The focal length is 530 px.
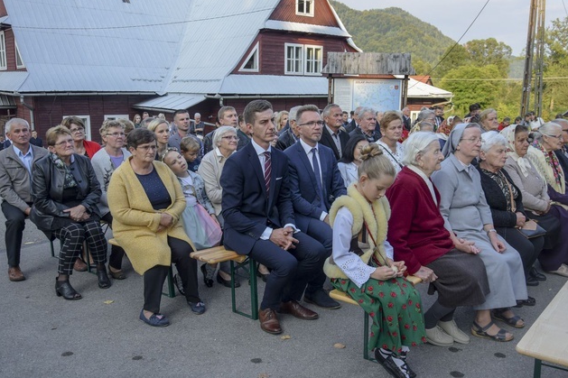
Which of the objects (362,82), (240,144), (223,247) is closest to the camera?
(223,247)

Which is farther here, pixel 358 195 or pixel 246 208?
pixel 246 208

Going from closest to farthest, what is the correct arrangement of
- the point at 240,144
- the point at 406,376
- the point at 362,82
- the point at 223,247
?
the point at 406,376 < the point at 223,247 < the point at 240,144 < the point at 362,82

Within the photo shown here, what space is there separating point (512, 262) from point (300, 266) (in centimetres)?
190

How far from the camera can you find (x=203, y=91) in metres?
23.6

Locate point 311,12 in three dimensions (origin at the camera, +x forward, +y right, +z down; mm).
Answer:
(26638, 1416, -8906)

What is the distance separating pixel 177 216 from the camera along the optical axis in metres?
5.18

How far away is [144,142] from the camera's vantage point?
4.95m

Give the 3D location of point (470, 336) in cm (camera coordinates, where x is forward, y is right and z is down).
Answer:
(457, 165, 131)

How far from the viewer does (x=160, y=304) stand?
5176 millimetres

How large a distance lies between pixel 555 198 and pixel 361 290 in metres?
3.69

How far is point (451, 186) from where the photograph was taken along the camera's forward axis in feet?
15.7

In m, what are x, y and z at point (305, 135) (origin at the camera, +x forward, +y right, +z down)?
(5.42, 0.22, -0.55)

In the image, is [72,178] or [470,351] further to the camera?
[72,178]

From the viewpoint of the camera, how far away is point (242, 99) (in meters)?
24.5

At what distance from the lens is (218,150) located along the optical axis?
6.05 metres

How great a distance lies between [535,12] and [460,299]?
61.3ft

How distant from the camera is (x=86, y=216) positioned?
18.7 feet

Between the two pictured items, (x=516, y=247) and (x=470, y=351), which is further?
(x=516, y=247)

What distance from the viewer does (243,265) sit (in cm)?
534

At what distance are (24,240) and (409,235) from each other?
19.1 ft

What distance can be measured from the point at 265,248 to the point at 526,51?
1868cm

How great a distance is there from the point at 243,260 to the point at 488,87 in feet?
241
